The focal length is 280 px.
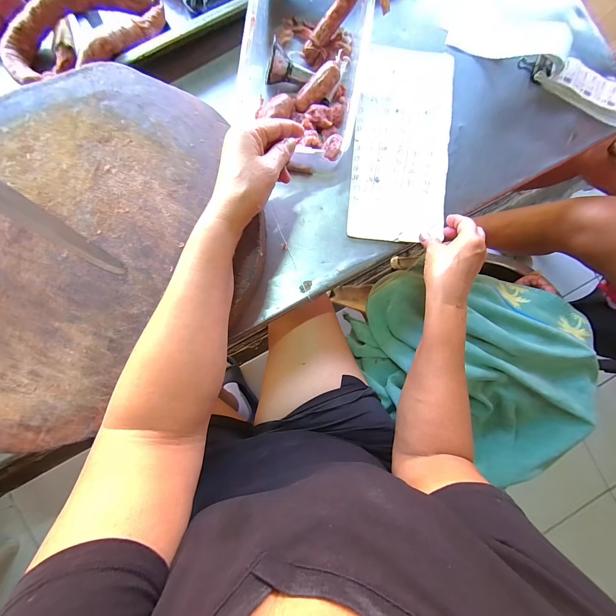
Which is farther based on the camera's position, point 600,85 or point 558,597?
point 600,85

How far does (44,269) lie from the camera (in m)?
0.32

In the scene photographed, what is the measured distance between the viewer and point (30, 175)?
318mm

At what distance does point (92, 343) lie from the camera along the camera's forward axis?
0.31 meters

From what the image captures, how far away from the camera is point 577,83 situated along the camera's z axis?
0.45 metres

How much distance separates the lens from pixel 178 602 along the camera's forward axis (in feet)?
0.55

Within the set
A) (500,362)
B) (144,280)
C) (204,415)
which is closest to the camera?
(204,415)

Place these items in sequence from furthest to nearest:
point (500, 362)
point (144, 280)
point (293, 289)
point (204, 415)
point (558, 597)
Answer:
point (500, 362)
point (293, 289)
point (144, 280)
point (204, 415)
point (558, 597)

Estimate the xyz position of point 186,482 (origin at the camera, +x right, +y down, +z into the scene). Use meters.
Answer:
(-0.108, 0.155, 0.250)

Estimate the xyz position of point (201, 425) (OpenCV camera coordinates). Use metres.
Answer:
(-0.108, 0.119, 0.286)

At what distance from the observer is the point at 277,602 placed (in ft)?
0.55

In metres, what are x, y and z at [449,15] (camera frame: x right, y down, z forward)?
(0.234, -0.482, 0.464)

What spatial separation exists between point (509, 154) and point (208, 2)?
1.689 ft

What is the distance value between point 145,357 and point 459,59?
62.4cm

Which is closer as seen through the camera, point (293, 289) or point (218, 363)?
point (218, 363)

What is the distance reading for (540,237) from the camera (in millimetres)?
582

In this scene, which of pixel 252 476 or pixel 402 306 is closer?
pixel 252 476

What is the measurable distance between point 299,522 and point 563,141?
0.67m

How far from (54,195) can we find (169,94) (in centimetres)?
17.8

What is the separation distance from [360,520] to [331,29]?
59.5cm

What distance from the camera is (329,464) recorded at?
0.28m

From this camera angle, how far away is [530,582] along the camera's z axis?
15.8cm

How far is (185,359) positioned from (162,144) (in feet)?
0.85
